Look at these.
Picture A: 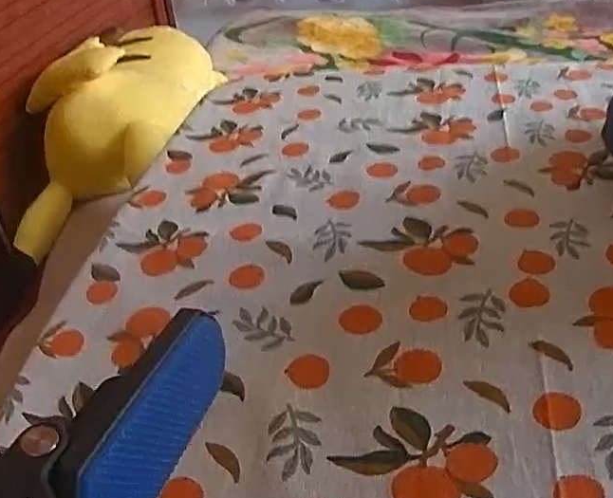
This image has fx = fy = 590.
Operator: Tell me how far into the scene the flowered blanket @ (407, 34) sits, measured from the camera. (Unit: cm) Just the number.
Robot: 125.5
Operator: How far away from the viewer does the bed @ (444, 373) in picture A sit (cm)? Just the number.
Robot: 25.2
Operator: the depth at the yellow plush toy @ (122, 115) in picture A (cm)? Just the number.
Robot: 74.0
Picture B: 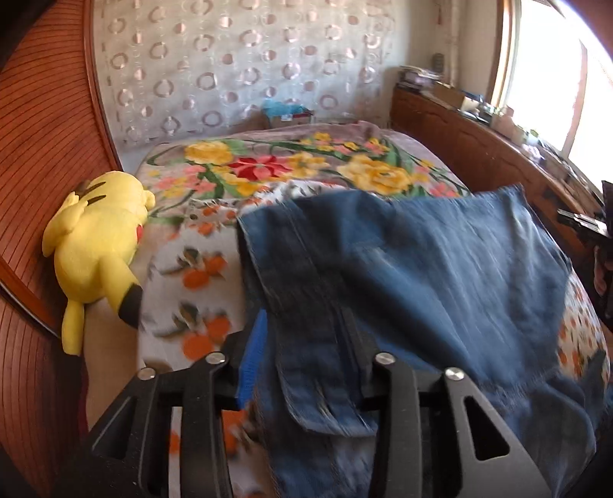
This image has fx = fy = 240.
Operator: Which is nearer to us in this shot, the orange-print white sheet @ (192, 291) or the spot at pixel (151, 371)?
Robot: spot at pixel (151, 371)
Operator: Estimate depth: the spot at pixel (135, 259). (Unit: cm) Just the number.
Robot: 42.5
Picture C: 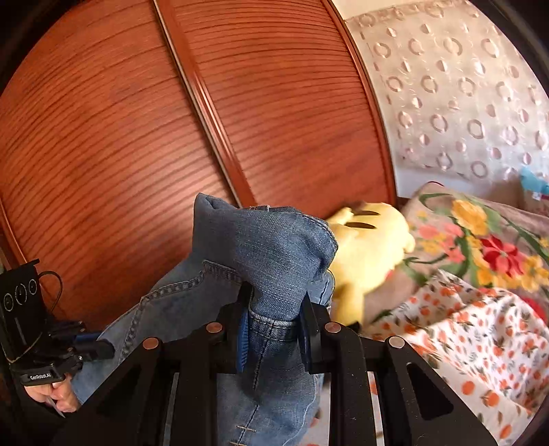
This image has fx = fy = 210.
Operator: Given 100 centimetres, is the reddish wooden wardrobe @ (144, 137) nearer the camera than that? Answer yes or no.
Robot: yes
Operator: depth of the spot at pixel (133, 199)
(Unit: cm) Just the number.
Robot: 44.8
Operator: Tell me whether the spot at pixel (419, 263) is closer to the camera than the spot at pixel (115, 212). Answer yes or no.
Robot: no
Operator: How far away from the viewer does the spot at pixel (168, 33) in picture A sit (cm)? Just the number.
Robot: 96.5
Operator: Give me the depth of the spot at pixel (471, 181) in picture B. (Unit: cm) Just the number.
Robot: 121.6
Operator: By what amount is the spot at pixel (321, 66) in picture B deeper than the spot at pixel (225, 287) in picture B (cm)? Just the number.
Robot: 116.7
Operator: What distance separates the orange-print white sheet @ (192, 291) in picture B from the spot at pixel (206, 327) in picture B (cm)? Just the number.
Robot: 3.6
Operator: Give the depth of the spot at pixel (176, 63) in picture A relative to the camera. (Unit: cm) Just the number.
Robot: 89.9
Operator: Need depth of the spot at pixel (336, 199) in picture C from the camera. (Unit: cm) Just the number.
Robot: 76.4
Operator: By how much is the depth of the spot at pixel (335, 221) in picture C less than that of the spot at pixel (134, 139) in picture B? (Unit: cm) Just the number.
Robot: 64.6
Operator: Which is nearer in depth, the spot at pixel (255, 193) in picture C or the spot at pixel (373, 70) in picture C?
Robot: spot at pixel (255, 193) in picture C
